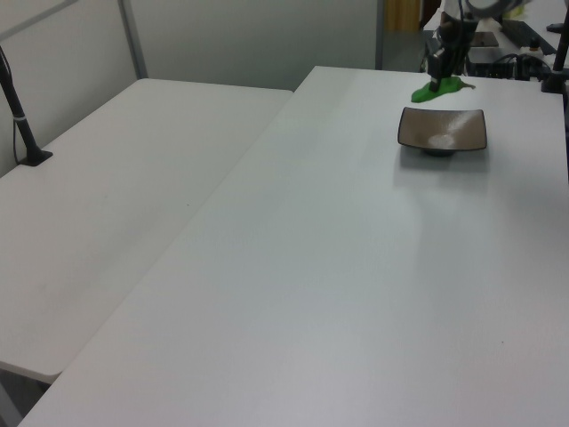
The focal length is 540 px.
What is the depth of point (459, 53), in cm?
123.8
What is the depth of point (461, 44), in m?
1.19
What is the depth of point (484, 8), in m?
1.01
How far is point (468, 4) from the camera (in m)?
1.03
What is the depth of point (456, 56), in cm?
124.9
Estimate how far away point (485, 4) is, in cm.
100.3
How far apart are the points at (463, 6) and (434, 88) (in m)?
0.20
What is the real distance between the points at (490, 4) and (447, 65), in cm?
24.1
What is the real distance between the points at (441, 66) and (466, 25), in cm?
10.6
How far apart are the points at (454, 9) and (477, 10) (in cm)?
13.4
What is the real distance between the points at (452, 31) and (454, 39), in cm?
1.8
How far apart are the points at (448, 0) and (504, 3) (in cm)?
18.8
